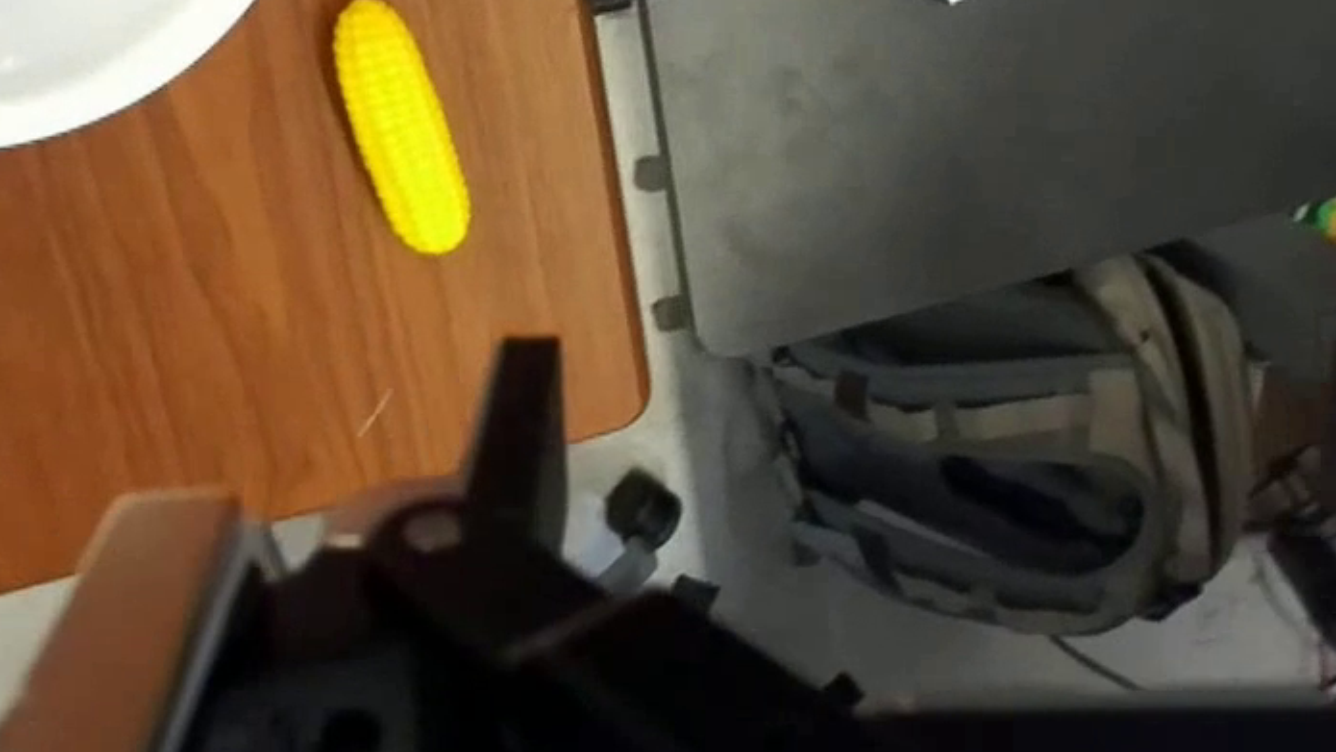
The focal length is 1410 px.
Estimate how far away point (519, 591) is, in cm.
10.3
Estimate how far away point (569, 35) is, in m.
0.490
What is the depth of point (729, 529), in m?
1.539
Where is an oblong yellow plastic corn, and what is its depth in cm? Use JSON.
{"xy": [385, 81], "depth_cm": 45.5}
